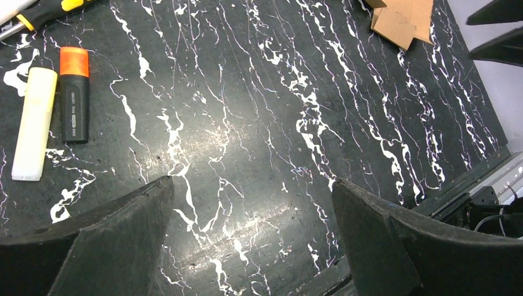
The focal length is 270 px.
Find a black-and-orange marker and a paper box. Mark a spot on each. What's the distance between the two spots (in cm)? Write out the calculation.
Black-and-orange marker: pixel (73, 82), depth ≈ 28.9 cm
Paper box: pixel (400, 23), depth ≈ 51.1 cm
Offset across the image ≈ 51.0 cm
Depth offset = 51.1 - 28.9 = 22.2 cm
Total distance = √(offset across the image² + depth offset²) = √(51.0² + 22.2²) = 55.6 cm
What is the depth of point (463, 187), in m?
0.530
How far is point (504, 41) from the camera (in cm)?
34.8
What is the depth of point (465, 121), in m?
0.573
